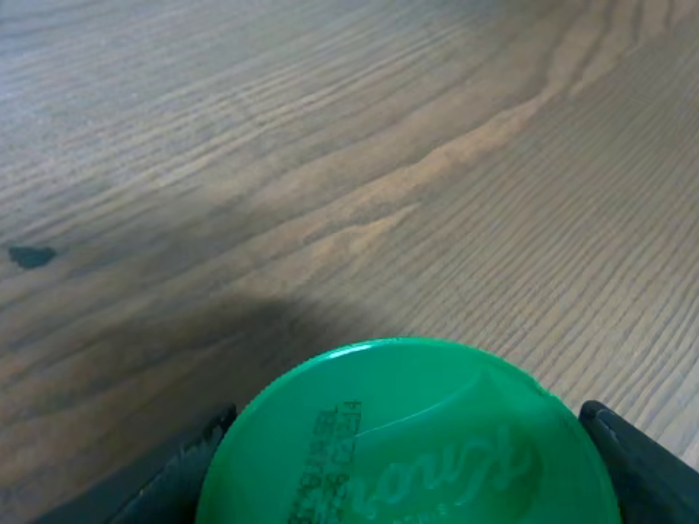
Q: closer one? the spot at x=545, y=200 / the spot at x=101, y=338
A: The spot at x=101, y=338 is closest.
Q: From this vantage point, how far off is the spot at x=38, y=341 (inches)?
A: The spot at x=38, y=341 sits about 7.0 inches away.
Q: Depth to the spot at x=92, y=239, please. Answer in inches.
A: It's 7.9 inches away.
Q: camera to the spot at x=389, y=304 distance pls
Answer in inches.
A: Estimated at 7.7 inches.
Q: What's the camera depth reading for the spot at x=213, y=255 (inches)?
A: It's 7.9 inches away.
